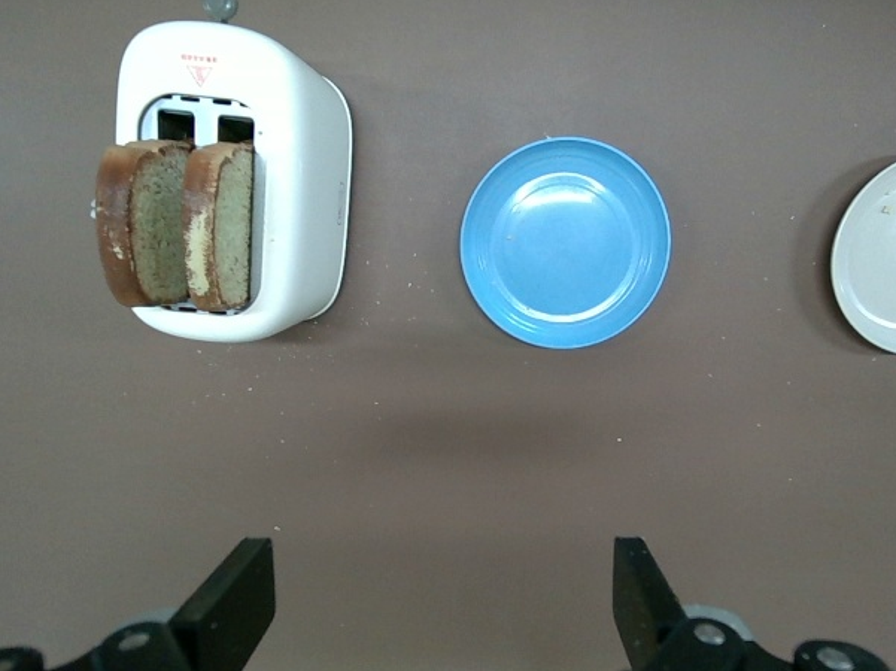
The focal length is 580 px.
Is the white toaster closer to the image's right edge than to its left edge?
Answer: no
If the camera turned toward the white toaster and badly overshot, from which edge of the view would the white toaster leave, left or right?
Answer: right
